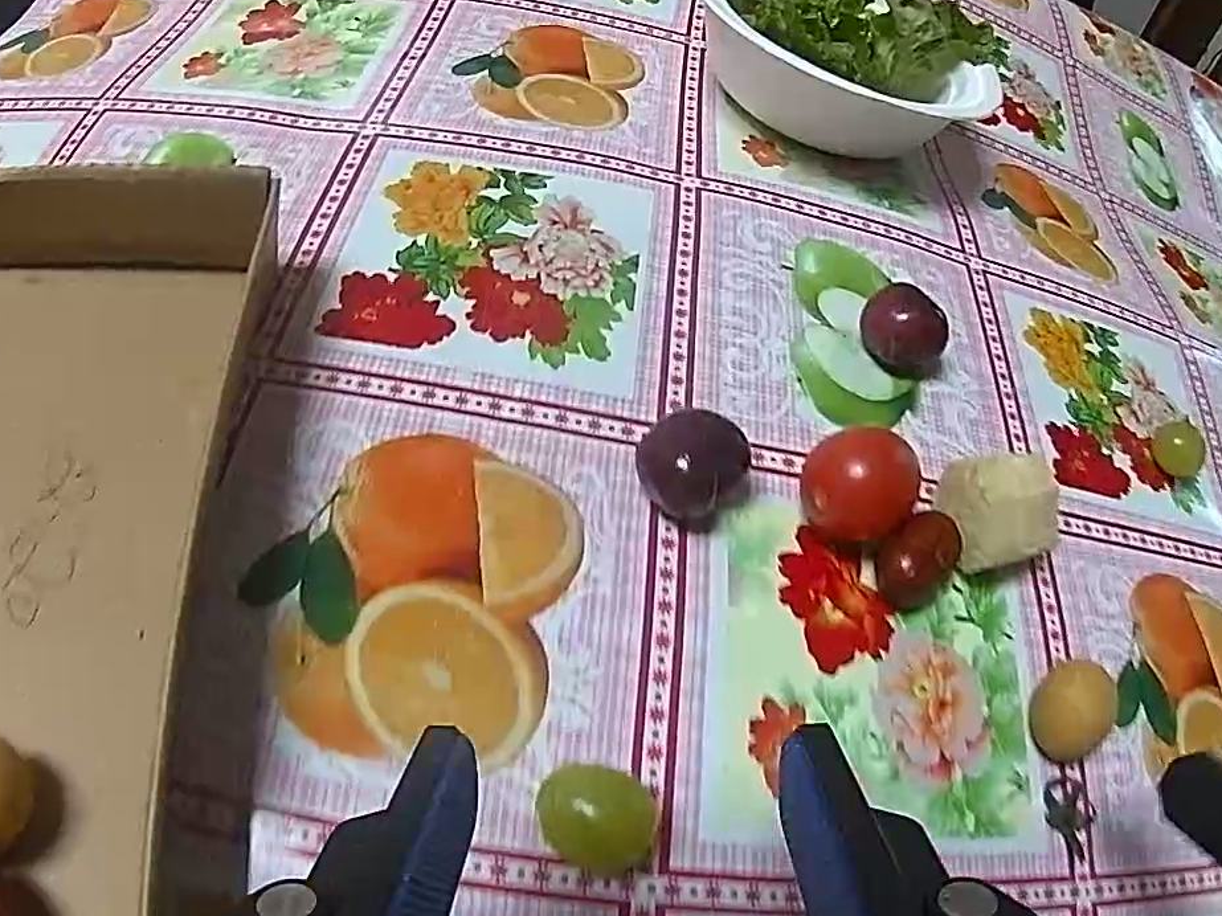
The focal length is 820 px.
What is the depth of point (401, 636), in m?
0.183
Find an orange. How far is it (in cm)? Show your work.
Pixel: (426, 655)
Edges: (345, 657), (547, 687)
Apparent size = √((547 − 345)² + (687 − 657)²) = 204 px
Real size ≈ 4.7 cm
Distance from the camera = focal length × real size ÷ apparent size = 820 × 4.7 ÷ 204 = 18.9 cm
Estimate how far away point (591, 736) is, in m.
0.181
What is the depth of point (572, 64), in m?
0.318
